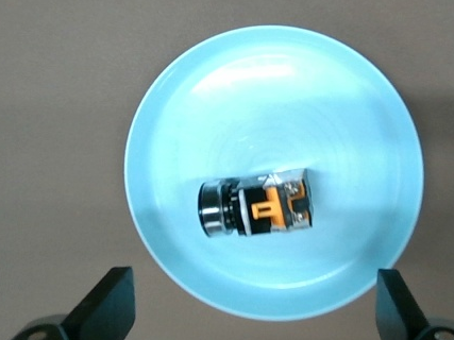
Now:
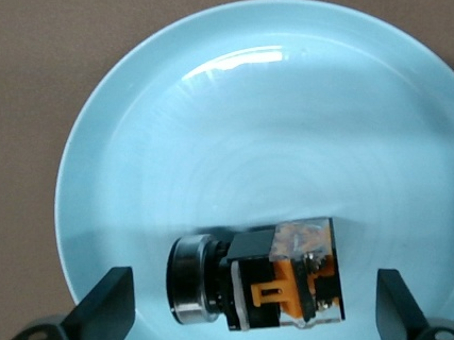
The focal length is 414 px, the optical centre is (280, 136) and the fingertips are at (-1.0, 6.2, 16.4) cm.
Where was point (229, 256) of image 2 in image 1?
[237, 188]
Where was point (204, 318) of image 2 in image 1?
[223, 232]
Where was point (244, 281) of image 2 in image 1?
[247, 203]
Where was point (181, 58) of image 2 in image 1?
[205, 65]
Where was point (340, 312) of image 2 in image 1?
[309, 222]
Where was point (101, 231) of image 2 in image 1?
[154, 183]
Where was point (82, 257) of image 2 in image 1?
[142, 200]
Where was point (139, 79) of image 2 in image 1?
[177, 80]
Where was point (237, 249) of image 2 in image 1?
[243, 185]
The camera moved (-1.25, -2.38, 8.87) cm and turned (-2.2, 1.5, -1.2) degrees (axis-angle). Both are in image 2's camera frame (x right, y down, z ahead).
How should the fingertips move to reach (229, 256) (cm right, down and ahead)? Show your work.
Match in image 1: (237, 188)
Lens distortion: small
Corrected for the turn = (237, 188) rotated by (2.2, -1.5, 1.2) degrees = (225, 171)
Parallax in y = 171 - 256 = -85 px
Pixels from centre = 171 - 136 = 35 px
Depth = (focal length * move down - pixels from centre * move ahead) / parallax = (414 * (-2.38) - 35 * 8.87) / (-85) = (-985.32 - 310.45) / (-85) = -1295.77 / (-85) = 15.2 cm
Right of the camera = (x - centre x) * depth / focal length = (229 - 280) * 15.2 / 414 = -1.9 cm
Down from the camera = (y - centre y) * depth / focal length = (256 - 136) * 15.2 / 414 = 4.4 cm
Offset = (right, down, depth) - fingertips = (-1.9, 4.4, 15.2) - (-1.0, 6.2, 16.4) = (-0.9, -1.8, -1.2) cm
Is that point where the fingertips would close? no
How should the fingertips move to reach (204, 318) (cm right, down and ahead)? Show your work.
Match in image 1: (223, 232)
Lens distortion: small
Corrected for the turn = (223, 232) rotated by (2.2, -1.5, 1.2) degrees = (211, 214)
Parallax in y = 214 - 318 = -104 px
Pixels from centre = 214 - 136 = 78 px
Depth = (focal length * move down - pixels from centre * move ahead) / parallax = (414 * (-2.38) - 78 * 8.87) / (-104) = (-985.32 - 691.86) / (-104) = -1677.18 / (-104) = 16.1 cm
Right of the camera = (x - centre x) * depth / focal length = (204 - 280) * 16.1 / 414 = -3.0 cm
Down from the camera = (y - centre y) * depth / focal length = (318 - 136) * 16.1 / 414 = 7.1 cm
Offset = (right, down, depth) - fingertips = (-3.0, 7.1, 16.1) - (-1.0, 6.2, 16.4) = (-2.0, 0.9, -0.3) cm
Is that point where the fingertips would close? yes
